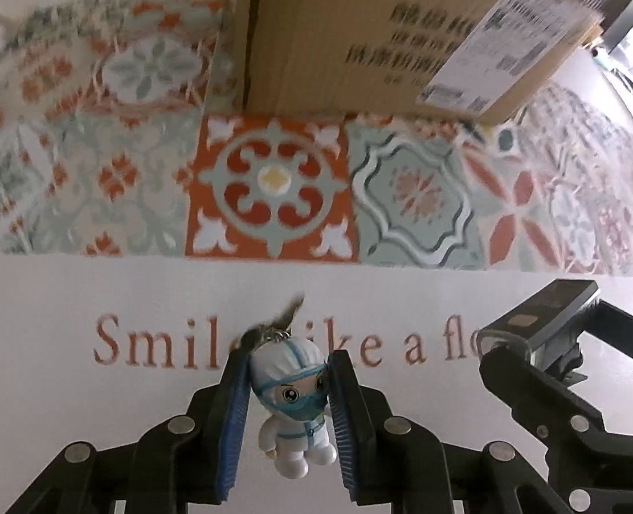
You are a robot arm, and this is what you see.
**Question:** Which of these is closer to the viewer: pixel [464, 3] or pixel [44, 130]? Tell me briefly.
**Answer:** Pixel [464, 3], by the look of it.

**Question:** How far does pixel [72, 66] lie from the point of view of this shot? I need it in metres. Tell me briefly.
**Answer:** 0.200 meters or so.

**Question:** Pixel [273, 159] closer than 0.099 meters to the lens? Answer yes or no.
**Answer:** no

**Question:** Pixel [362, 233] — depth? I need it in metres. Tell me briefly.
**Answer:** The depth is 0.202 meters.

**Question:** How distant is pixel [299, 278] from pixel [273, 159]? I need it in metres. Tell me briefly.
**Answer:** My estimate is 0.076 meters.

